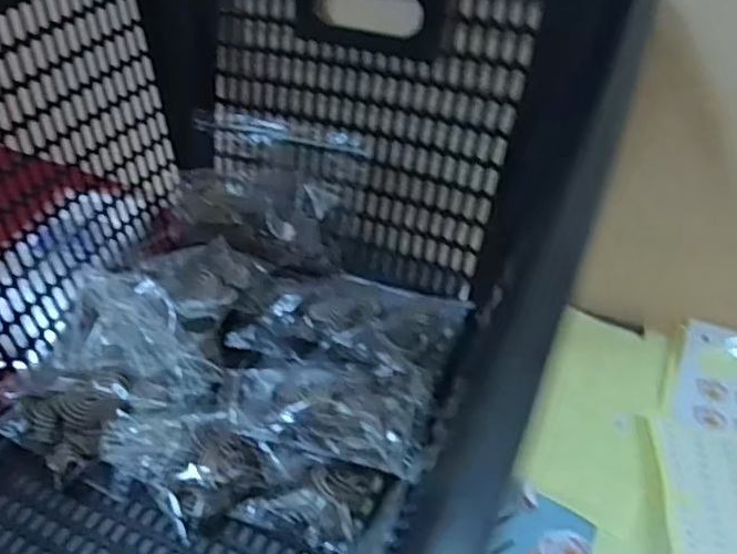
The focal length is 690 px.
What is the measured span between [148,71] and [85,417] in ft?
1.053

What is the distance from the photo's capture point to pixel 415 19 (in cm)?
58.0

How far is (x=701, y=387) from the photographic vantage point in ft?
2.087

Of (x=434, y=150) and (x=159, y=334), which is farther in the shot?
(x=434, y=150)

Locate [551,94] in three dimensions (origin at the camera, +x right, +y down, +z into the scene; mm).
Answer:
(137, -143, 567)

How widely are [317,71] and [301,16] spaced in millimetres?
50

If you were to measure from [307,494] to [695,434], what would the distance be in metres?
0.318

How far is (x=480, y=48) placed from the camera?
574 millimetres

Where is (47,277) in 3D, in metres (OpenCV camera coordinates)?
(-0.277, -0.001, 0.560)

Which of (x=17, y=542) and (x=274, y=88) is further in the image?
(x=274, y=88)

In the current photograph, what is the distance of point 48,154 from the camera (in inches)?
21.25

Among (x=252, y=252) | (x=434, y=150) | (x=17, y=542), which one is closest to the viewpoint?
(x=17, y=542)

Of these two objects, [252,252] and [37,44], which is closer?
[37,44]

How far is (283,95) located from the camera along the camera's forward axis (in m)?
0.659

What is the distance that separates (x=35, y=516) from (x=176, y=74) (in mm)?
419

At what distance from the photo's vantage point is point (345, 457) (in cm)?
51.8

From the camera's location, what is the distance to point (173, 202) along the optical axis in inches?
27.08

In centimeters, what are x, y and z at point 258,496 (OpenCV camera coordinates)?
(-8.4, 16.0, 50.2)

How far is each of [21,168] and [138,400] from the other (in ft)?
0.680

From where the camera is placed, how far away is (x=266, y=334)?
0.597 metres

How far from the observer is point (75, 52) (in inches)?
21.40

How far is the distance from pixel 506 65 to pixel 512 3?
0.151ft

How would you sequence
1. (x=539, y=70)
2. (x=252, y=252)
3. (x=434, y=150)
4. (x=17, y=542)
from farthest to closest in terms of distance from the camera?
(x=252, y=252) > (x=434, y=150) > (x=539, y=70) > (x=17, y=542)
